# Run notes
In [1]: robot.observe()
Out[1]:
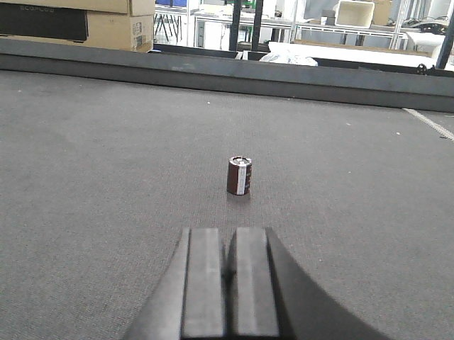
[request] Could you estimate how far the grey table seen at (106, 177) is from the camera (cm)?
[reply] 46.9 cm
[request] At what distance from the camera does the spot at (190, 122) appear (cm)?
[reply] 68.5 cm
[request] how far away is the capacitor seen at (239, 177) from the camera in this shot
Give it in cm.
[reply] 43.6 cm
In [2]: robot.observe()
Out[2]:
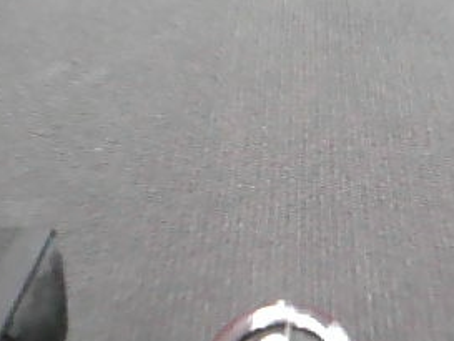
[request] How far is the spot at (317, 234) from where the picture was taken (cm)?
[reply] 25.1 cm
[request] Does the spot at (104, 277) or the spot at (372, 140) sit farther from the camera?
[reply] the spot at (372, 140)
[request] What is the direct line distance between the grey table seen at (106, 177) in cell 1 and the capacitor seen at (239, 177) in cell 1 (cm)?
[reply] 17.8 cm
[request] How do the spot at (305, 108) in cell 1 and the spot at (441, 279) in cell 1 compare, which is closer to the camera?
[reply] the spot at (441, 279) in cell 1
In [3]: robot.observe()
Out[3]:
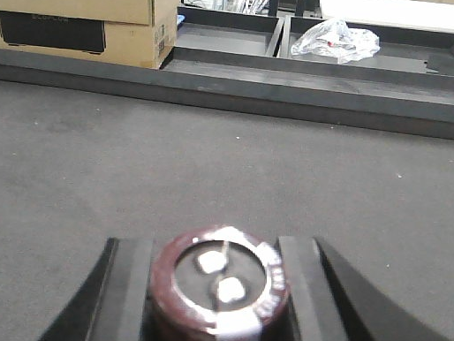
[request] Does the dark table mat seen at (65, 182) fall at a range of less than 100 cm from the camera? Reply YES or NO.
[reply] YES
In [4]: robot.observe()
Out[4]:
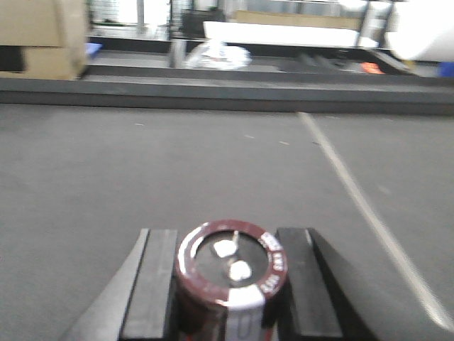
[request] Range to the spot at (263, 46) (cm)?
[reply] 190.6 cm
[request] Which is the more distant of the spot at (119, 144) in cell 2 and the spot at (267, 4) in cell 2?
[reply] the spot at (267, 4) in cell 2
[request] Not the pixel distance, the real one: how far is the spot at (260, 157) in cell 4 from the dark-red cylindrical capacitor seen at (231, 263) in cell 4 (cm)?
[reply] 76.6 cm
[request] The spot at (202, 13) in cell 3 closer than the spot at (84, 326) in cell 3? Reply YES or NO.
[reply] NO
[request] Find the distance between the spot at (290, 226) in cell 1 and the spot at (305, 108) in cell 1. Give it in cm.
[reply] 48.1 cm
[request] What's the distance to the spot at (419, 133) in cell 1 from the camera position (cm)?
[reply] 71.0 cm
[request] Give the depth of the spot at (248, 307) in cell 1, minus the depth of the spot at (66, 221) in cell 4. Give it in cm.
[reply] -54.9 cm
